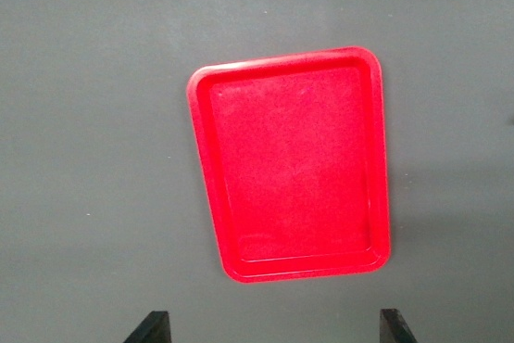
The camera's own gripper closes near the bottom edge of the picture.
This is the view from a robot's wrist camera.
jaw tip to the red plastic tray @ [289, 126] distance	0.40 meters
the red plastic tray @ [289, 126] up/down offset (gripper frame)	up: 0.13 meters
